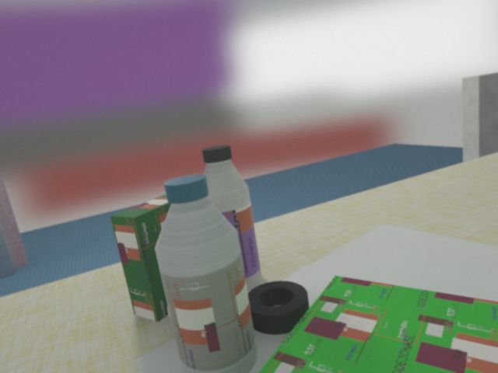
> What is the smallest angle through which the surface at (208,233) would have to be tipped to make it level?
59 deg
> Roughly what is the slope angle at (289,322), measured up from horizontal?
90 deg
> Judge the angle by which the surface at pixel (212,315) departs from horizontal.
90 deg
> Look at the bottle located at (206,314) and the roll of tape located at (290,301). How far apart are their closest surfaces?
1.2 cm
